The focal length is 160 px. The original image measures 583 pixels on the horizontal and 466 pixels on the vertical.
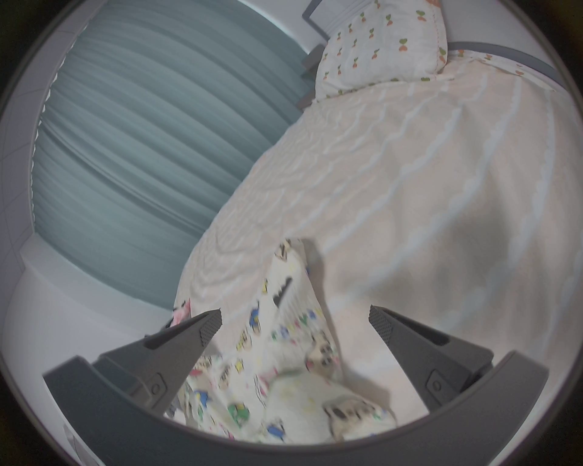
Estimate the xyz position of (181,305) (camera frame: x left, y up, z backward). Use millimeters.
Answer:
(598, -391, -701)

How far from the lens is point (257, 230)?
40.8 centimetres

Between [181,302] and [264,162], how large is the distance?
0.913m

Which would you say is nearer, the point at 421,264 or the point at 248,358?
the point at 421,264

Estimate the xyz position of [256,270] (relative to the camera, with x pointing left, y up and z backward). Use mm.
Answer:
(70, -77, -313)

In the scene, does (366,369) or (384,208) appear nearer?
(366,369)

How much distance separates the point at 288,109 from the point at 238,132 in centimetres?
41.9

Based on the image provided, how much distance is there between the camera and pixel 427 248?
117mm

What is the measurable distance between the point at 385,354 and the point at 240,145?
4.325 ft

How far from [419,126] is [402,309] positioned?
0.857 feet

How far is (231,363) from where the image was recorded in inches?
8.94

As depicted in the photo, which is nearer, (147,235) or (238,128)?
(238,128)

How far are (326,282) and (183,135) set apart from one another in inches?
52.65

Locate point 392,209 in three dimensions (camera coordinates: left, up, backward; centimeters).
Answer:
(-11.9, 2.8, -16.4)

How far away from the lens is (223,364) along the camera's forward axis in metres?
0.242

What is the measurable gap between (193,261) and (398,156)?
1127 mm

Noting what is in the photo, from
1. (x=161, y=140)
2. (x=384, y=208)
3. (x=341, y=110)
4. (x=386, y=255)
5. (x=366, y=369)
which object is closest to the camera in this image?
(x=366, y=369)

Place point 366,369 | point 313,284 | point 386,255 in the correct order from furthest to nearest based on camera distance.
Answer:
point 313,284 > point 386,255 > point 366,369

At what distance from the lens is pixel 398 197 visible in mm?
163

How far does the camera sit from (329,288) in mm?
178

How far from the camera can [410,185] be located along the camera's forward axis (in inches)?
6.15

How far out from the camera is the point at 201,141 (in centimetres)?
96.1

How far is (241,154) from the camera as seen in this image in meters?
1.107
